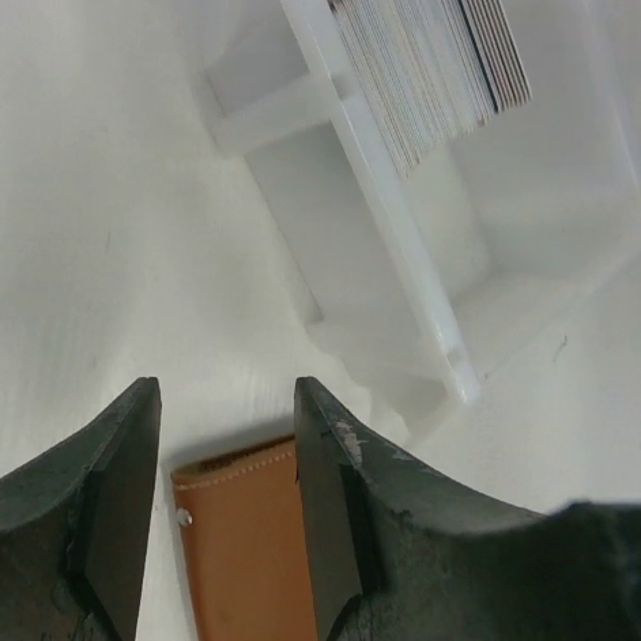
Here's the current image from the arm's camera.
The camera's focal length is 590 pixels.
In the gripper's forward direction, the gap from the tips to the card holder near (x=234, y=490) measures 1.0 centimeters.
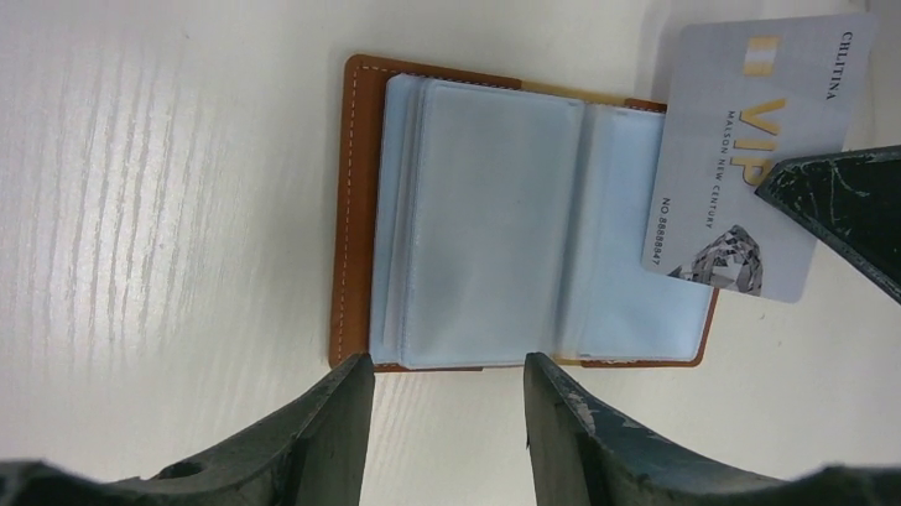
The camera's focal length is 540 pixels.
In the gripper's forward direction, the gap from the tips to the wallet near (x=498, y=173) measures 6.3 centimeters.
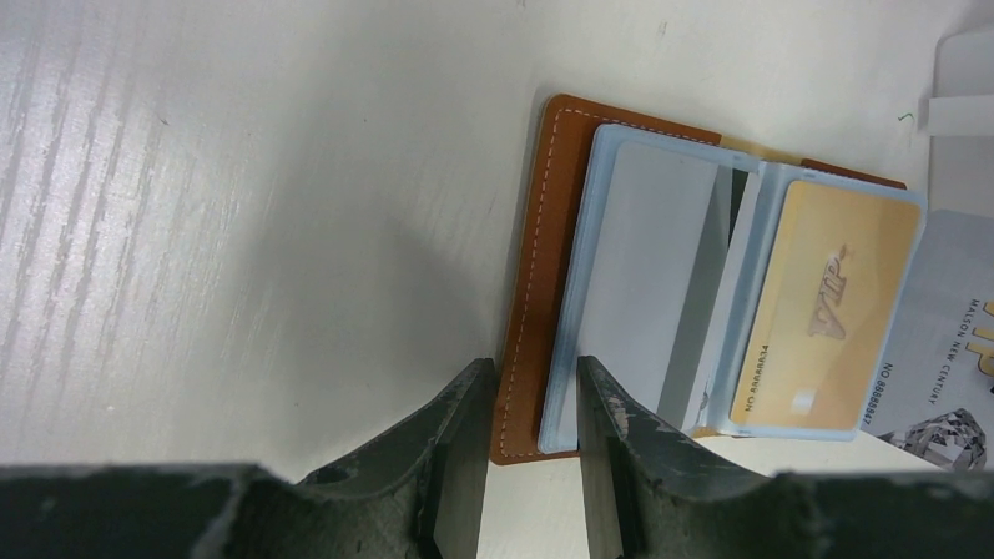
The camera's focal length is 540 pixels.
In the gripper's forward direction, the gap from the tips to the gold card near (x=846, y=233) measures 4.9 centimeters.
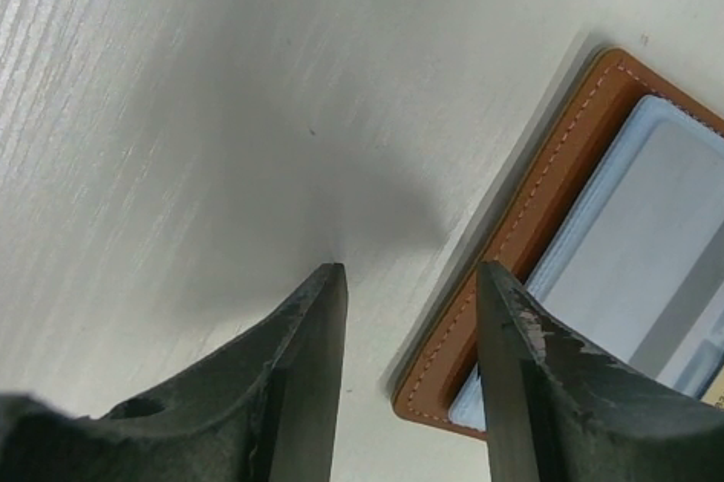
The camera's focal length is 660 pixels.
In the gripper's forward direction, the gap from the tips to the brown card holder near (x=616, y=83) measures 3.6 centimeters.
